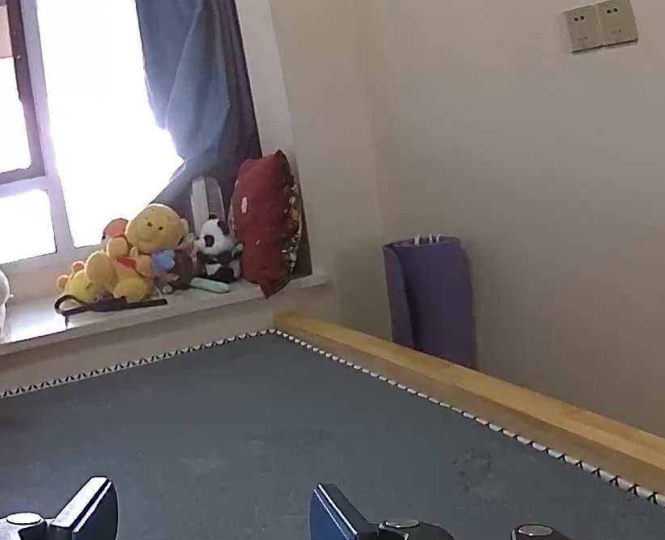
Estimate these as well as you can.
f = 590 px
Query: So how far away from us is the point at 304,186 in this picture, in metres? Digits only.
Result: 1.7
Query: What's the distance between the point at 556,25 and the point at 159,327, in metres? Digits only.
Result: 1.2
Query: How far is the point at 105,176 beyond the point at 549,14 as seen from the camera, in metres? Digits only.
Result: 1.0
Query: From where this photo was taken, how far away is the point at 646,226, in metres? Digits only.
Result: 1.0
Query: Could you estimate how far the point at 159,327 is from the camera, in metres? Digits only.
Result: 1.5
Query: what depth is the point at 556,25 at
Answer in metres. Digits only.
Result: 1.1
